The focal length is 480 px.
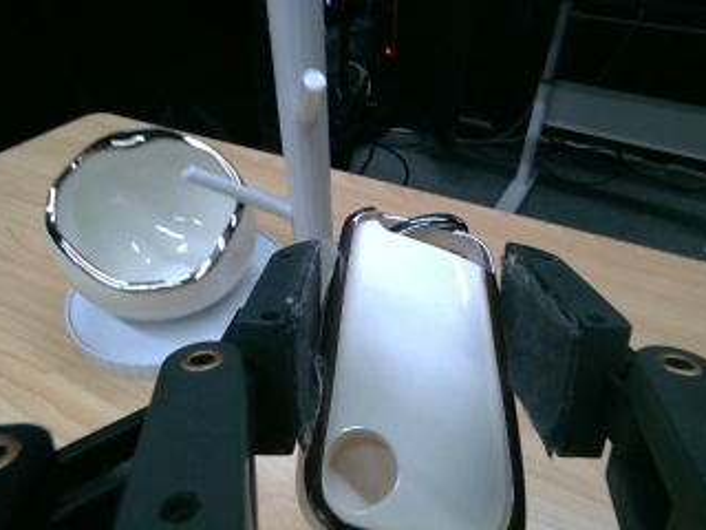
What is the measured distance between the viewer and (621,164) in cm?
185.1

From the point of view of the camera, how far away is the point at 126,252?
14.16 inches

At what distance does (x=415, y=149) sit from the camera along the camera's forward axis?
6.549 feet

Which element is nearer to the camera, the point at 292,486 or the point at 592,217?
the point at 292,486

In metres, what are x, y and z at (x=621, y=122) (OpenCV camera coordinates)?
(0.827, -0.439, 1.439)

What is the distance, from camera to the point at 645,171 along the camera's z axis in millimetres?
1814

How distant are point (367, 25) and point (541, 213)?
97.1 centimetres

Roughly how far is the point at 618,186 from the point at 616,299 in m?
1.60

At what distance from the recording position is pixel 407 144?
2.03 metres

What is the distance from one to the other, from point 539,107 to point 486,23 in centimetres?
54.2

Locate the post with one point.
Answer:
(301, 133)

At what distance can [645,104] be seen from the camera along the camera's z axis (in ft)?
4.52

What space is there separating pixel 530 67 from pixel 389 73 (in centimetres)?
56.0

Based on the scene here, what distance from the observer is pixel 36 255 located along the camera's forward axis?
436 mm

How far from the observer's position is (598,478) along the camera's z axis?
265mm

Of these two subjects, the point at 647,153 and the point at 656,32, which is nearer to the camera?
the point at 656,32

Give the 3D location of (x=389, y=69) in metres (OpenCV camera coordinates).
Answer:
(0.151, -0.807, 1.973)

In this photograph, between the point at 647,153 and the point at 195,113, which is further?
the point at 647,153
